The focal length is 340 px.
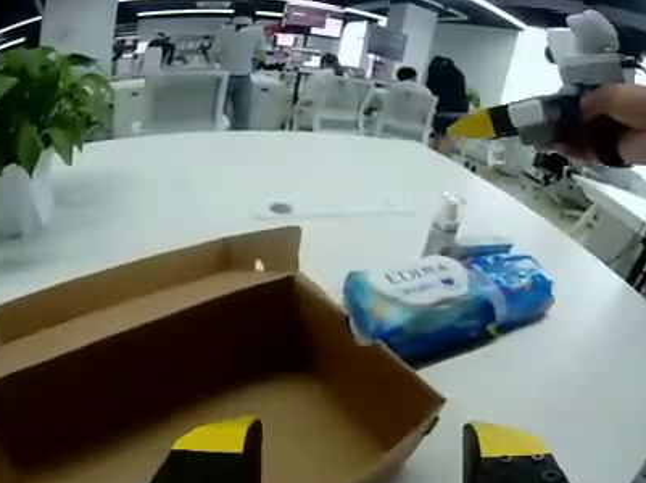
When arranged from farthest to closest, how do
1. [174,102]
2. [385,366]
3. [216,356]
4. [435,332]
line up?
1. [174,102]
2. [435,332]
3. [216,356]
4. [385,366]

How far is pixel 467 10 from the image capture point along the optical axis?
4.92 meters

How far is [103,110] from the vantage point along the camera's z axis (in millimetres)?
468

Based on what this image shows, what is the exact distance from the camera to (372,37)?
339.8 centimetres

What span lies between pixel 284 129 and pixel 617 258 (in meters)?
3.12

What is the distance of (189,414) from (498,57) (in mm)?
6721

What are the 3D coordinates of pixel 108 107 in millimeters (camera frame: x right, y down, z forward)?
(-375, -244, 479)

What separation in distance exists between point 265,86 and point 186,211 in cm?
277.5

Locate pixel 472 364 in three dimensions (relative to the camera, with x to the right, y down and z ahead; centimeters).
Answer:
(15.6, 12.7, 31.7)

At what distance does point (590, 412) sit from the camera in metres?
0.26

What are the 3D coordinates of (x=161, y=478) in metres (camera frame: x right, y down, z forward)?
(-0.045, 0.061, 0.068)

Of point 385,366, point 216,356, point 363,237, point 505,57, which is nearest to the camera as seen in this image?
point 385,366

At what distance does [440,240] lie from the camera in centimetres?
40.8

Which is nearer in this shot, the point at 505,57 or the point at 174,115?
the point at 174,115

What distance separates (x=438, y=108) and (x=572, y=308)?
333.8 cm

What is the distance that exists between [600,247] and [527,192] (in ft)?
6.72

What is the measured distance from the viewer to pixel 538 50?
427.1 cm

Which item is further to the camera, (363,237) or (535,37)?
(535,37)

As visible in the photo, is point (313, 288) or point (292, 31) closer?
point (313, 288)

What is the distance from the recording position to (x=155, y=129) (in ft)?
5.38

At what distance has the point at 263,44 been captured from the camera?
2579 mm

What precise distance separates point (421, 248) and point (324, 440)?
358 mm

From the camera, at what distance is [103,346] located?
0.19 metres
